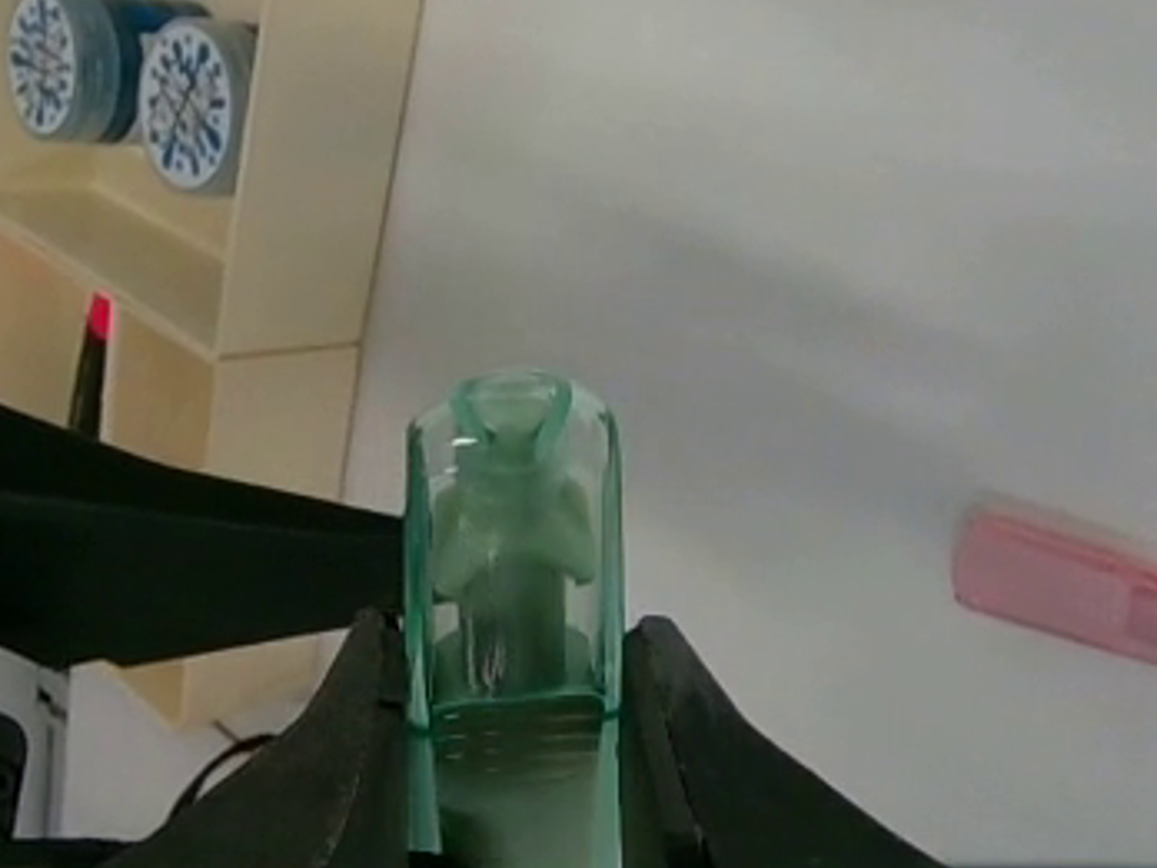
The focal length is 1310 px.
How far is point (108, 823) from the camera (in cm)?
73.8
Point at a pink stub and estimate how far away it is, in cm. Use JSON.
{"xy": [1032, 567], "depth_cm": 34.9}
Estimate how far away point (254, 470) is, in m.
0.516
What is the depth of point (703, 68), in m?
0.409
